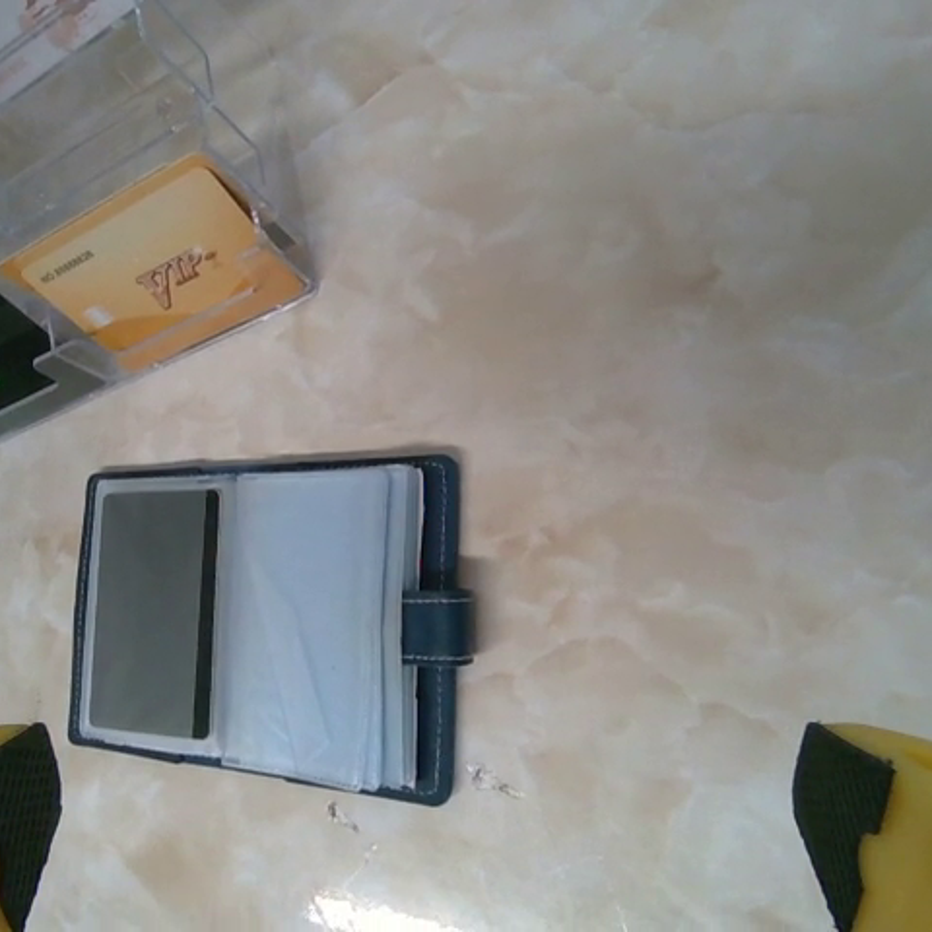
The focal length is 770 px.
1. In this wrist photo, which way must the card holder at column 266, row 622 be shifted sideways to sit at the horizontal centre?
Right.
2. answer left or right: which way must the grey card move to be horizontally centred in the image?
Right.
